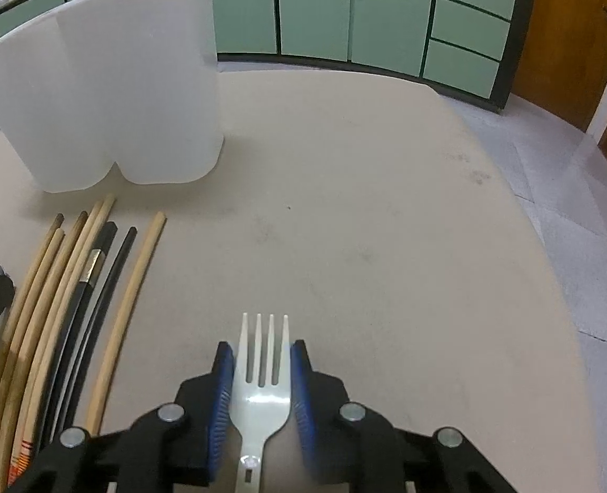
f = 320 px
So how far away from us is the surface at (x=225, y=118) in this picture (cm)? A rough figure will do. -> Approx. 23 centimeters
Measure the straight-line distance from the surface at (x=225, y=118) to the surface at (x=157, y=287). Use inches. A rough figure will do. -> Approx. 6 inches
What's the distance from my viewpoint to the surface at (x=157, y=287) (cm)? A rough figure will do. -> Approx. 14 centimeters
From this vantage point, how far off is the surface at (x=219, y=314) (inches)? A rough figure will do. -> Approx. 5 inches
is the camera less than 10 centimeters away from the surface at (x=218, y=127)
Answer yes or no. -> No
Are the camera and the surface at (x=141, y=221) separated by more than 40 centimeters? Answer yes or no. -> No
